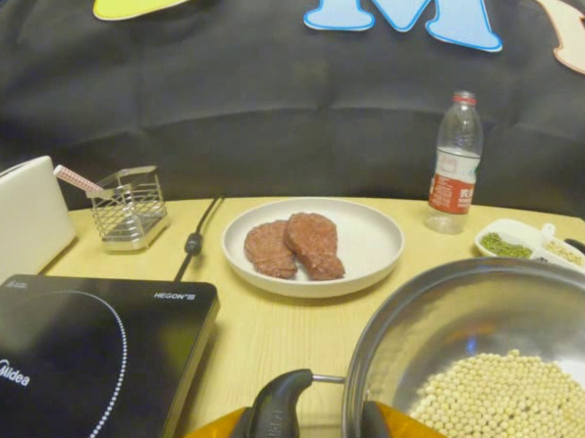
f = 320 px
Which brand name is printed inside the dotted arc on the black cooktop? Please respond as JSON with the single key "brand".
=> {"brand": "Midea"}
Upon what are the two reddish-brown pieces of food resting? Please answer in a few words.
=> On a white plate
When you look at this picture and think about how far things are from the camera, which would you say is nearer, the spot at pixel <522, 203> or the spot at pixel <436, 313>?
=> the spot at pixel <436, 313>
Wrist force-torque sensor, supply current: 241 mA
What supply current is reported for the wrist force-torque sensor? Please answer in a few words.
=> 241 mA
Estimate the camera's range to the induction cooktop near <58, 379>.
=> 13.8 centimeters from the camera.
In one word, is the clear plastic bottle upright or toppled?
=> Upright
